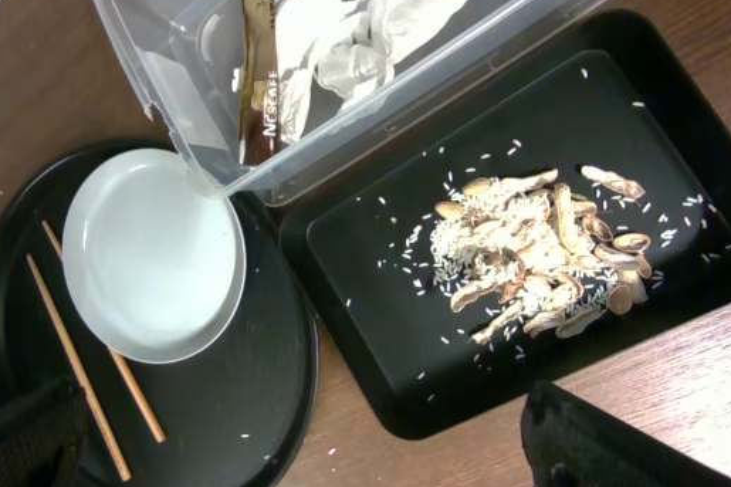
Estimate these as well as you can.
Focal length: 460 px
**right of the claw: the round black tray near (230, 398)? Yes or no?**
No

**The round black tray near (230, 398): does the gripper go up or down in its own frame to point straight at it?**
down

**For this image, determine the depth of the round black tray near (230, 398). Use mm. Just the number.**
400

